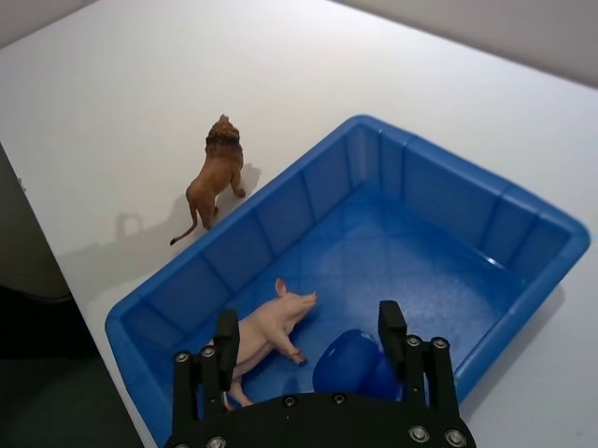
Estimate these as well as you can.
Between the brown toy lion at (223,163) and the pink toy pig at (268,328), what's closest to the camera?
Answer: the pink toy pig
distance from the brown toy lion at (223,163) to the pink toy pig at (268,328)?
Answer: about 0.157 meters
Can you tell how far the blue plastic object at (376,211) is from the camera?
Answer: about 0.323 meters
